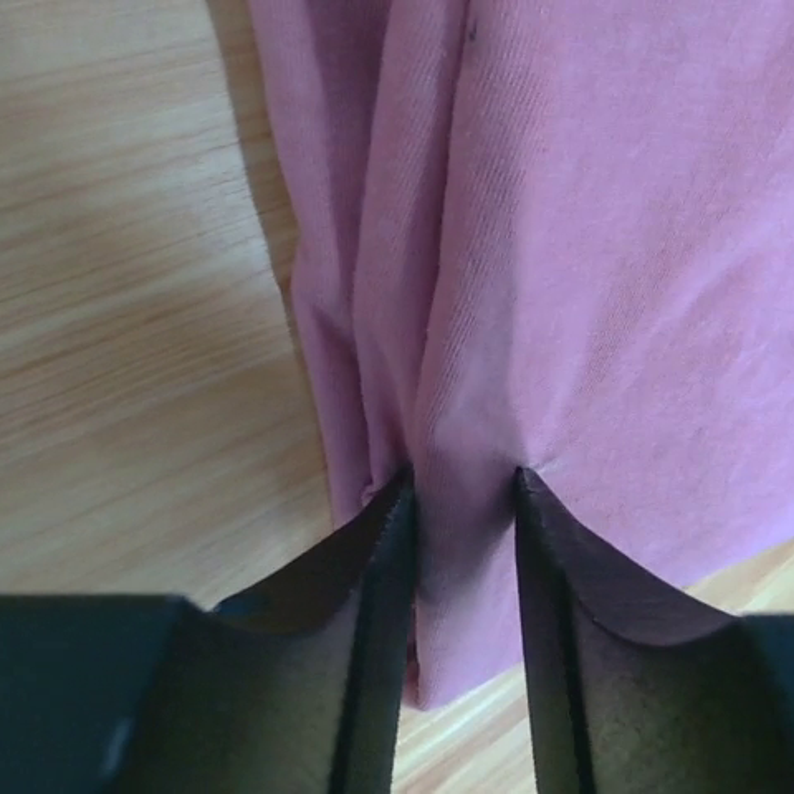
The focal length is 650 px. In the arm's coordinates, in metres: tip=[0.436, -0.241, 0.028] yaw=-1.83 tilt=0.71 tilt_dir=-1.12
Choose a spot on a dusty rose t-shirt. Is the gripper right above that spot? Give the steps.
Dusty rose t-shirt: pixel (627, 243)
Where the gripper would land: (466, 490)
Gap right in the picture ≈ 0.045 m
Gap up in the picture ≈ 0.052 m
Picture right, in the arm's axes = (cos(yaw), sin(yaw)) = (cos(-1.83), sin(-1.83)) = (-0.256, -0.967)
Picture up, in the arm's axes = (-sin(yaw), cos(yaw)) = (0.967, -0.256)
Move = gap right × picture right + gap up × picture up = 0.045 × (-0.256, -0.967) + 0.052 × (0.967, -0.256) = (0.039, -0.057) m
Goal = tip + move = (0.436, -0.241) + (0.039, -0.057) = (0.475, -0.298) m
Distance to move = √(0.039² + (-0.057)²) = 0.069 m
Lined up (within 0.02 m)? 0.069 ≥ 0.02, so no
